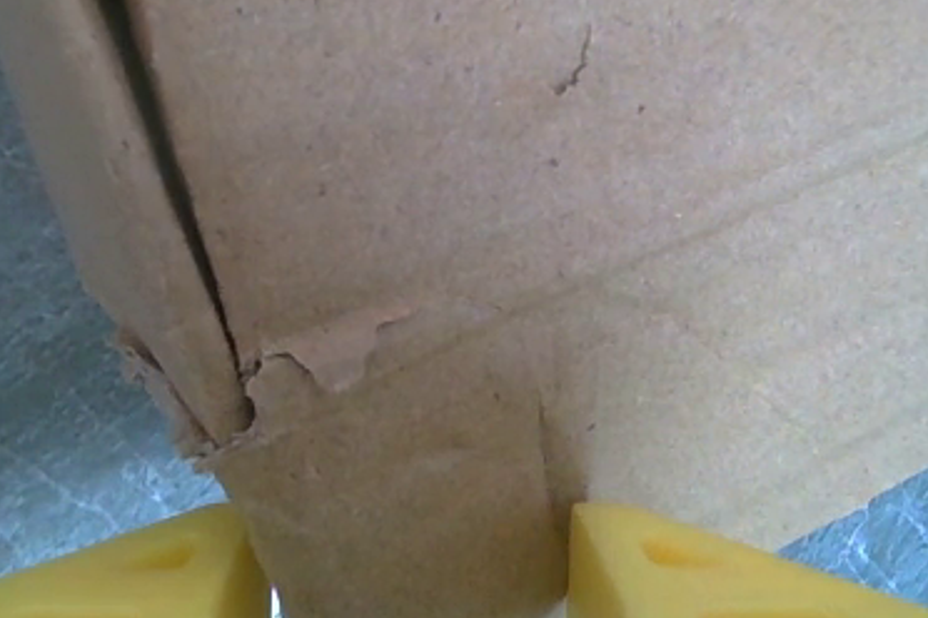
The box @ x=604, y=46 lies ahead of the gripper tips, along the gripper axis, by 1 centimeter.
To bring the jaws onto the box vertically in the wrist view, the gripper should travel 5 centimeters up.
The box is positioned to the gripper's right.
